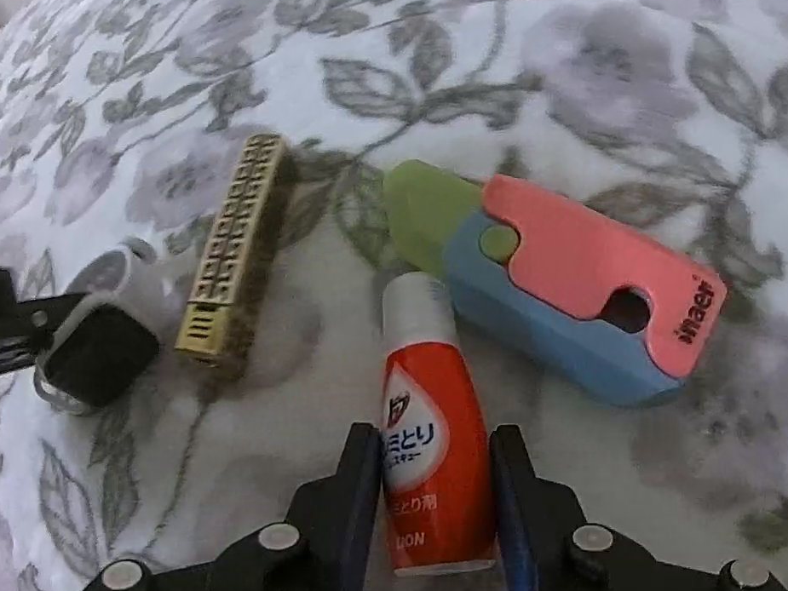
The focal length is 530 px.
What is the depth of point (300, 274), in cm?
16.3
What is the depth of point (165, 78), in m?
0.238
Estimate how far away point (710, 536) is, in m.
0.108
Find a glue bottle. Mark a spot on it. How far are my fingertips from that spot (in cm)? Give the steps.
Where the fingertips would meet: at (433, 445), depth ≈ 12.9 cm
Glue bottle: at (435, 460), depth ≈ 10.1 cm
Forward = object depth − fingertip depth = 10.1 − 12.9 = -2.8 cm
Right of the fingertips ≈ 0.0 cm
Down from the fingertips ≈ -0.5 cm
Straight-line distance = √(forward² + right² + down²) = √((-2.8)² + 0.0² + (-0.5)²) = 2.8 cm
